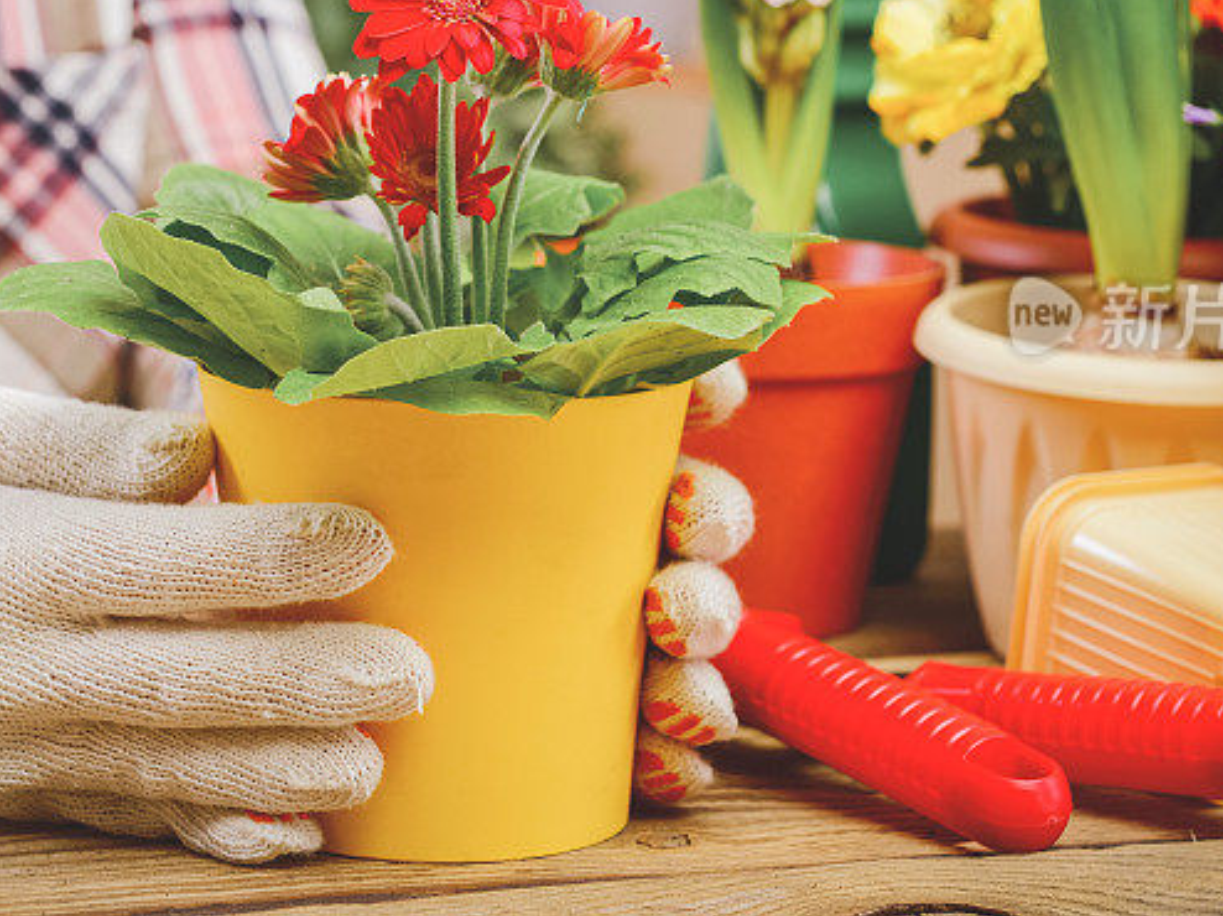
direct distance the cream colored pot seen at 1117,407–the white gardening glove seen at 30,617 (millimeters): 329
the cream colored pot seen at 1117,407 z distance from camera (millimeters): 740
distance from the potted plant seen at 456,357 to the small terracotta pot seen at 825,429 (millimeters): 242
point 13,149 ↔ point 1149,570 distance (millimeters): 510
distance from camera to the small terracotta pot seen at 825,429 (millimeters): 779
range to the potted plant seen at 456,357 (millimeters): 564
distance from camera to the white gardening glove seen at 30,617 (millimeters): 610
